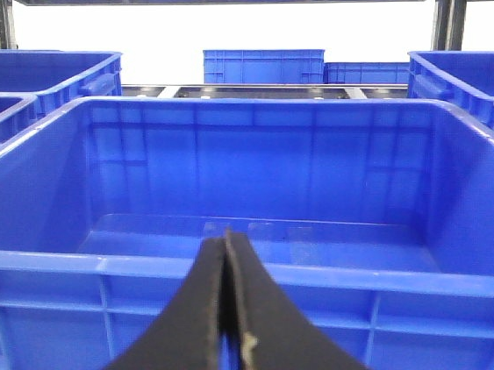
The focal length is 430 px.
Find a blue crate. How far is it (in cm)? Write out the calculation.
Position in the image: (225, 67)
Edge pixels: (204, 66), (323, 66)
Span in pixels = 323 - 204 = 119 px
True span ≈ 41.8 cm
Distance = focal length × true span / span in pixels = 430 × 41.8 / 119 = 151.0 cm
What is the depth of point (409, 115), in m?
0.486
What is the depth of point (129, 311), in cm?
23.0
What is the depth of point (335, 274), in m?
0.213
